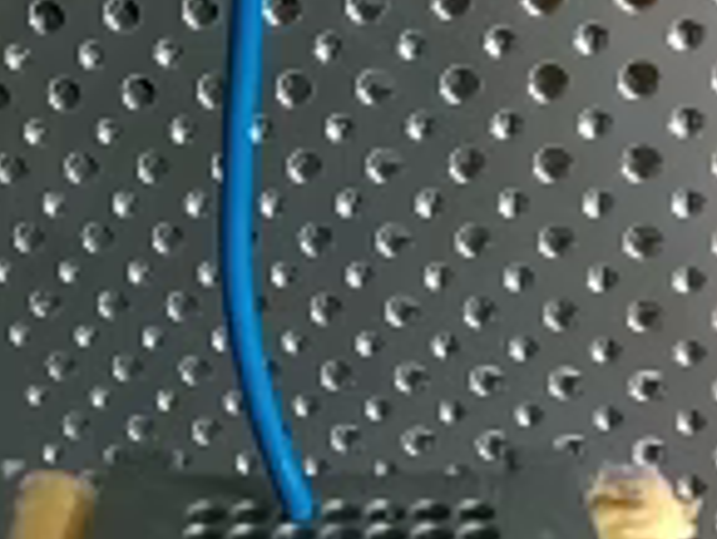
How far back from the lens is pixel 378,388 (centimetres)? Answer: 38.6 cm
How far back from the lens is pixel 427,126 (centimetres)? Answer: 35.2 cm
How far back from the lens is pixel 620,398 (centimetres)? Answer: 37.1 cm
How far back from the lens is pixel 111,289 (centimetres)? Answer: 39.3 cm
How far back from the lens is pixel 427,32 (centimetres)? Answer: 33.6 cm
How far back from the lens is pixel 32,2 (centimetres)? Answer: 35.5 cm
